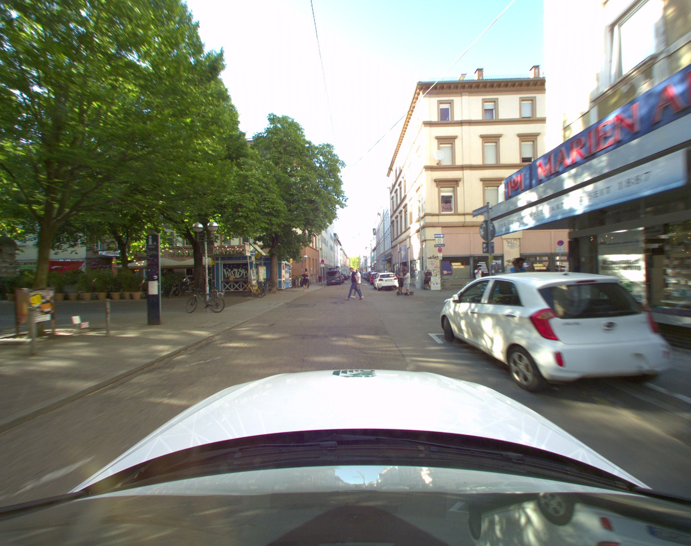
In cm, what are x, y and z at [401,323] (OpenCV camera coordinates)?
(151, 150, 758)

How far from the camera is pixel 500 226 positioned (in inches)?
289

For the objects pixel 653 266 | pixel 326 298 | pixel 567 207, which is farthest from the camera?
pixel 326 298

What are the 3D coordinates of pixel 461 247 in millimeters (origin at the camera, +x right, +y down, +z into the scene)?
(8844, -1905, 20485)

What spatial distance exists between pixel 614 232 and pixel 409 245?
68.5 ft

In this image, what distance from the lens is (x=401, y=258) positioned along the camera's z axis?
103 feet

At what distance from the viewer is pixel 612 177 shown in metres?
4.12

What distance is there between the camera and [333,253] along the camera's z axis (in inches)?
2835

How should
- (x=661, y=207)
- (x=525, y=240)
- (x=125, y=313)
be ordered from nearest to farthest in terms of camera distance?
(x=661, y=207)
(x=125, y=313)
(x=525, y=240)

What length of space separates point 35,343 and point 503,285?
10024 millimetres

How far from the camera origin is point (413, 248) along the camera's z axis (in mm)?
24867

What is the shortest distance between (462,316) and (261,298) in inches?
537

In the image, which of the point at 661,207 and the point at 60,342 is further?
the point at 661,207

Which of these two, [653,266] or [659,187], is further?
[653,266]

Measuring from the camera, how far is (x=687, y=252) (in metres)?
5.01

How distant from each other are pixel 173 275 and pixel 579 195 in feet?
137

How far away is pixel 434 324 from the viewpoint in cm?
742

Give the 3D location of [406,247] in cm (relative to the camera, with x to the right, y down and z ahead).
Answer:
(605, -252, 2765)

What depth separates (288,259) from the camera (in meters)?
22.4

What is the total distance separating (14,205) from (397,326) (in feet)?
41.9

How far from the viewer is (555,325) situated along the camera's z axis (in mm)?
3117

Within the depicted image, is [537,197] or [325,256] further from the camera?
[325,256]

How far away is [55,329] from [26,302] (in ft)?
3.99
